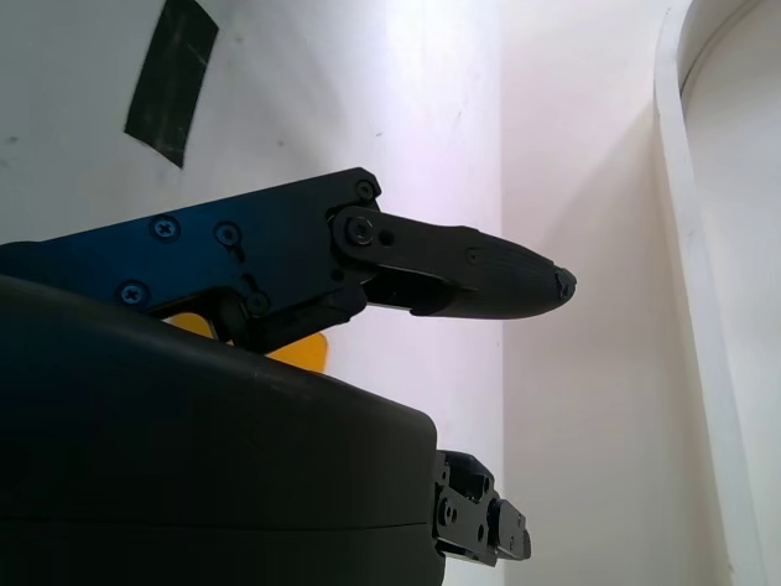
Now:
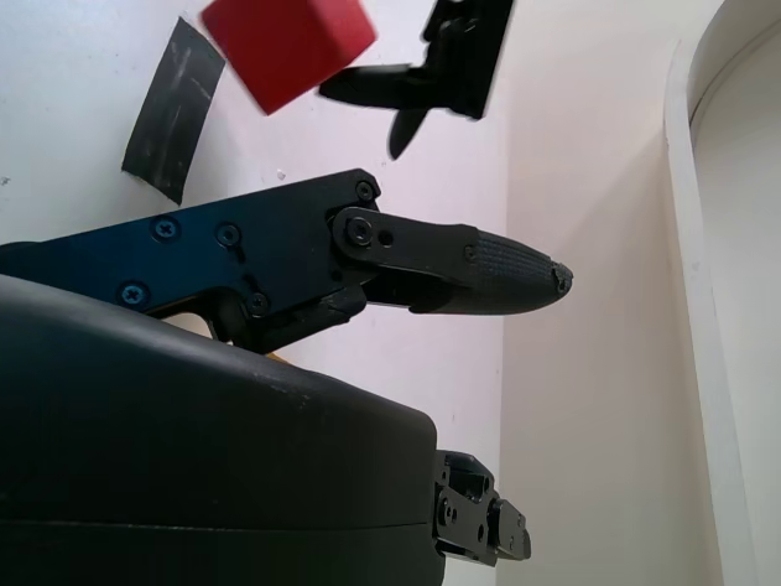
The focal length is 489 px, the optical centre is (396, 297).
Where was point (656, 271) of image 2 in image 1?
[650, 241]
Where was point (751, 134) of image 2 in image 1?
[742, 102]
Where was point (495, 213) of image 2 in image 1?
[488, 191]
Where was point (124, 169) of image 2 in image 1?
[126, 132]
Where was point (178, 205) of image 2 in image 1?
[180, 170]
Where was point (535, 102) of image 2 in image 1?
[525, 76]
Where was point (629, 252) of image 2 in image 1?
[623, 223]
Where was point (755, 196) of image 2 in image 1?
[747, 163]
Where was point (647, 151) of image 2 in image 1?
[639, 122]
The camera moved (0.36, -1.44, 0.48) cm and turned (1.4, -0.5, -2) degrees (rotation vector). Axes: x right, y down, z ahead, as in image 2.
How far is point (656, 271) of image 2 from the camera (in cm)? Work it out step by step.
Same point in image 1: (650, 241)
Lens distortion: small
Corrected for the turn = (650, 241) rotated by (-1.4, 0.5, 2) degrees = (656, 262)
Parallax in y = 262 - 271 = -9 px, too small to triangulate
Depth ≈ 73.1 cm
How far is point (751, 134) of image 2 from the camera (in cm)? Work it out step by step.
Same point in image 1: (742, 102)
Lens distortion: small
Corrected for the turn = (742, 102) rotated by (-1.4, 0.5, 2) degrees = (752, 127)
Parallax in y = 127 - 134 = -7 px, too small to triangulate
Depth ≈ 84.1 cm
